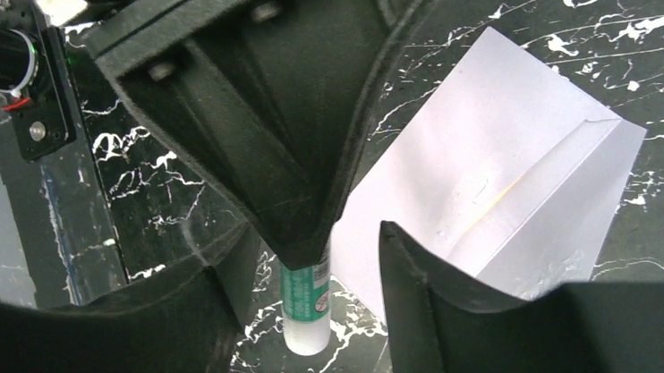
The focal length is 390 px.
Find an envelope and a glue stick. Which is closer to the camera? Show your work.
Envelope: pixel (498, 176), depth ≈ 27.8 cm
Glue stick: pixel (306, 291), depth ≈ 14.0 cm
Compare the depths: 14.0 < 27.8
Closer to the camera: glue stick
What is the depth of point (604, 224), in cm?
26.0
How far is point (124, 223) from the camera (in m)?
0.38
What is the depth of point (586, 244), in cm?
26.3
